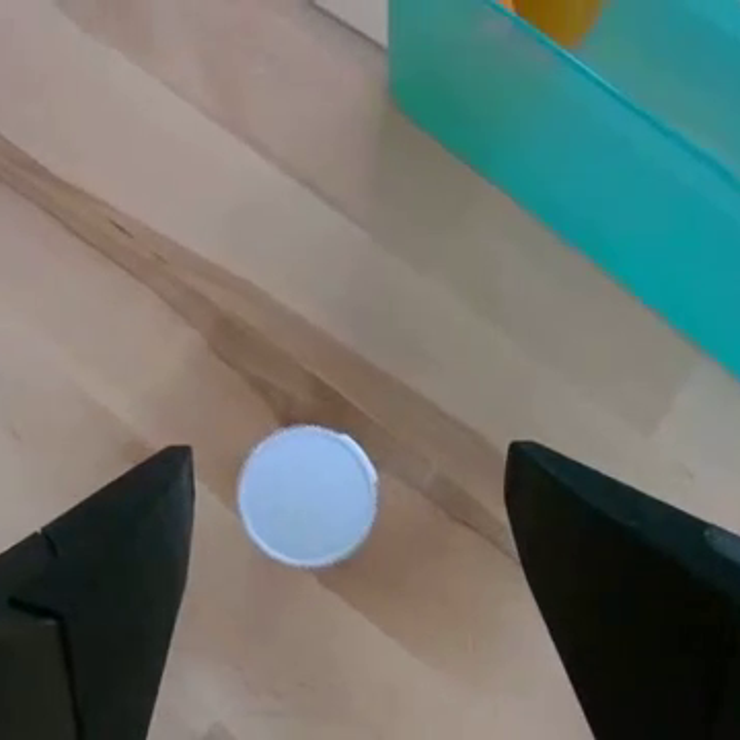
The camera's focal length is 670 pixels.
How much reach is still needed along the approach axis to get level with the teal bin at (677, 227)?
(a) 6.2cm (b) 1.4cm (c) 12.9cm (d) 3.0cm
(a) 6.2cm
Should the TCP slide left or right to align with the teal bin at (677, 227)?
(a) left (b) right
(b) right
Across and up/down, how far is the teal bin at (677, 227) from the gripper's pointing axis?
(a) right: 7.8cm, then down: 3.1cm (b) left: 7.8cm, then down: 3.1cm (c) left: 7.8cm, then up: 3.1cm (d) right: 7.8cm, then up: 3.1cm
(d) right: 7.8cm, then up: 3.1cm
